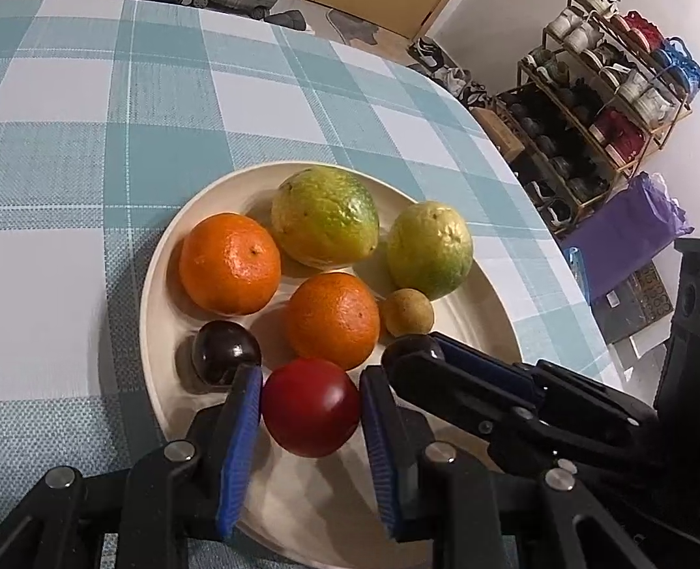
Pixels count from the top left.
1. Which is nearer to the camera, would you say: point (274,507) or point (487,487)?
point (487,487)
2. Compared with point (98,383), is point (520,138) closer to the camera? (Y/N)
N.
3. Give me the depth of point (326,27). [meters] Just the number.
1.784
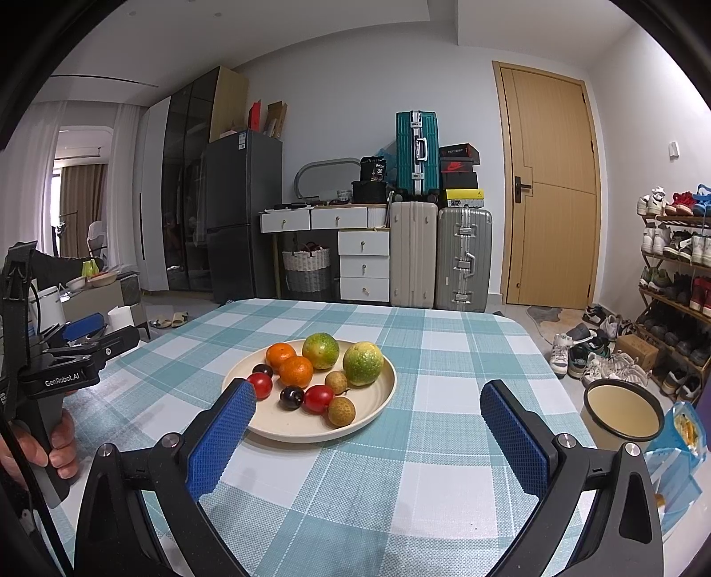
4. Which is nearer to the camera, would you say: point (460,530) or point (268,248)?
point (460,530)
5. Give me the depth of point (360,73). [meters] Just the number.
1.806
